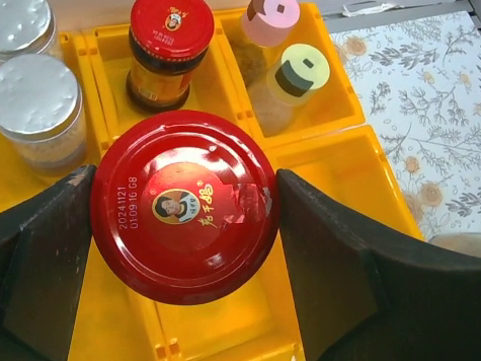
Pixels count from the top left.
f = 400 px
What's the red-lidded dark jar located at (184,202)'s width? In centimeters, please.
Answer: Around 6.3 cm
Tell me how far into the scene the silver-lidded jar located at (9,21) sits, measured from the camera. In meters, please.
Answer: Around 0.263 m
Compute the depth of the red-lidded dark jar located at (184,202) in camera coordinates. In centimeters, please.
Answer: Around 12.8 cm
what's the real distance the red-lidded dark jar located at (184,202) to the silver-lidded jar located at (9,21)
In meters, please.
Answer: Around 0.204 m
